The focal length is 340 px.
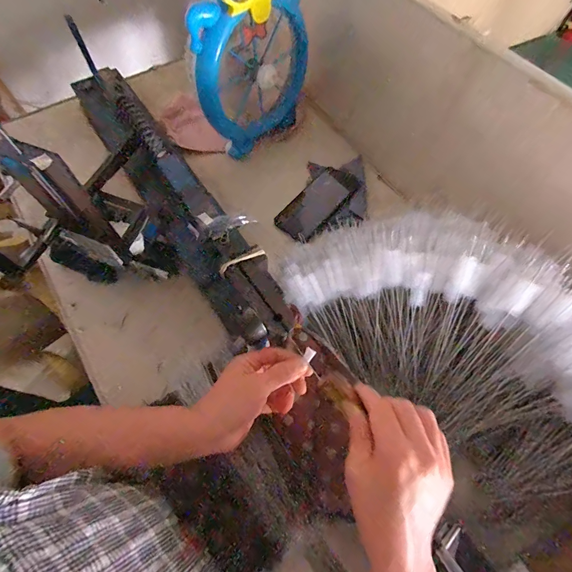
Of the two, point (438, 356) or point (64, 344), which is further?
point (64, 344)

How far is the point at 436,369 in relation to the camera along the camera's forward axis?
0.437 meters

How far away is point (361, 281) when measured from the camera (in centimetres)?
42.3

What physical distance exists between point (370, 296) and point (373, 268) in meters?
0.040

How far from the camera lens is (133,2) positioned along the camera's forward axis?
0.988 metres

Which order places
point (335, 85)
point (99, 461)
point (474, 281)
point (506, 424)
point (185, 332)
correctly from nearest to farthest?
point (99, 461) < point (474, 281) < point (506, 424) < point (185, 332) < point (335, 85)

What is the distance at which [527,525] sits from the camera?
1.250 ft

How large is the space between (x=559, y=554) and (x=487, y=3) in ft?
7.857

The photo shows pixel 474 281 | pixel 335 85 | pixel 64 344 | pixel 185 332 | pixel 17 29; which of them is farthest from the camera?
pixel 17 29

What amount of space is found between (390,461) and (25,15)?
118.3cm

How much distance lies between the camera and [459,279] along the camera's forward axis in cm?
37.7

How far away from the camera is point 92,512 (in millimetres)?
244

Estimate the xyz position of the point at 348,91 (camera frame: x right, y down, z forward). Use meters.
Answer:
(0.127, -0.395, 0.686)

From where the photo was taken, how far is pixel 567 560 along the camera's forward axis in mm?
346

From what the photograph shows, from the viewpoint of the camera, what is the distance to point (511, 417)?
41.2 cm

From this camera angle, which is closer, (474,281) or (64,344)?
(474,281)

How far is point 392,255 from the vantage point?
15.44 inches

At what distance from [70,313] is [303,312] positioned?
368 mm

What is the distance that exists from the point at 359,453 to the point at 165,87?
0.767m

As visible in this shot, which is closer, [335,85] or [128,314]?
[128,314]

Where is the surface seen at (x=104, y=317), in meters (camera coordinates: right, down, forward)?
(-0.286, 0.050, 0.531)

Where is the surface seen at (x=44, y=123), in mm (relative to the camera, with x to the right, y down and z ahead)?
(-515, -346, 719)

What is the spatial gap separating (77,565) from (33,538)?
0.031m
